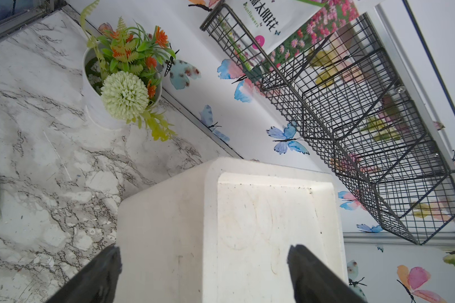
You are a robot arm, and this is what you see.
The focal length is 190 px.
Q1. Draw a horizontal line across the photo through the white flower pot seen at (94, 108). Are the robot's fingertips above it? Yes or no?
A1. no

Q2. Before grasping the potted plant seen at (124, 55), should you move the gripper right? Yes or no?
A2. no

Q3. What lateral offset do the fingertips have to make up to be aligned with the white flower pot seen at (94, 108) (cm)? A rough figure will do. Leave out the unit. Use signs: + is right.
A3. -18

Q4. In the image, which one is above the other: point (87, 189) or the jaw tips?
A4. point (87, 189)

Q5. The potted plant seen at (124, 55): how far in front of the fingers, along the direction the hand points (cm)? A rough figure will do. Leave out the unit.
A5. 24

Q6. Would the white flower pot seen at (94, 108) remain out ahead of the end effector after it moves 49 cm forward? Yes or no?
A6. no

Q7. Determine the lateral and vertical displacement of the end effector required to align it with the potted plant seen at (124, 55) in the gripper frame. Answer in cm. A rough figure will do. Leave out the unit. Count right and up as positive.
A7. (-11, 8)

